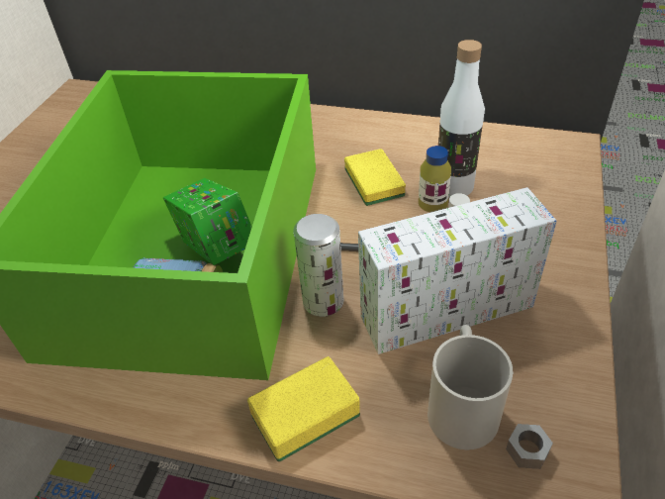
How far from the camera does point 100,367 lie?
0.75 meters

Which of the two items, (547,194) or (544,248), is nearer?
(544,248)

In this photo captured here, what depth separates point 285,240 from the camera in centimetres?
78.4

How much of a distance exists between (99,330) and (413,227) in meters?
0.36

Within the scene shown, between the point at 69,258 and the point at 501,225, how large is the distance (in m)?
0.55

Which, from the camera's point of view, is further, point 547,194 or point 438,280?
point 547,194

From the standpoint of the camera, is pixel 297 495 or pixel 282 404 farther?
pixel 297 495

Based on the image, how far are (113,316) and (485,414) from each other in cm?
40.0

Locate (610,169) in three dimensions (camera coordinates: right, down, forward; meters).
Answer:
(0.920, -0.264, 2.037)

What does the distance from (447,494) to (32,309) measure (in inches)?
18.91

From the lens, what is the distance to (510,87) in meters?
1.05

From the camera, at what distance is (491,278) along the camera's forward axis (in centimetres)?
70.9

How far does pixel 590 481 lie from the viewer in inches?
24.36

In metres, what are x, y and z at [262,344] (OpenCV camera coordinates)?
(-0.077, 0.104, 0.686)

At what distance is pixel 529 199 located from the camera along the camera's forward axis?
27.60 inches

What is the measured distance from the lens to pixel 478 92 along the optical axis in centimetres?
83.2

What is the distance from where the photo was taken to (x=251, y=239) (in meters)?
0.65
